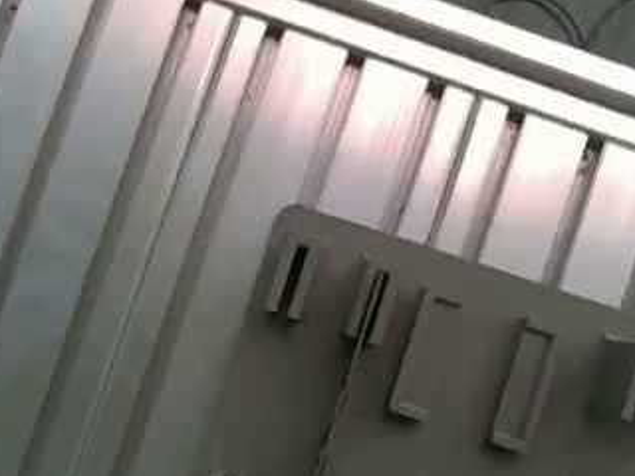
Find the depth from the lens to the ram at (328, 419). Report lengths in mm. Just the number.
347

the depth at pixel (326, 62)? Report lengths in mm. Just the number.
371

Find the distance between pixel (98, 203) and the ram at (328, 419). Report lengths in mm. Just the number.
143

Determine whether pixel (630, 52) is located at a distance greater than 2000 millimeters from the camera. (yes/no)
No

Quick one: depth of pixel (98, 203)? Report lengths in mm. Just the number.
362

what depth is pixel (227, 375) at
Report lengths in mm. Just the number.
349

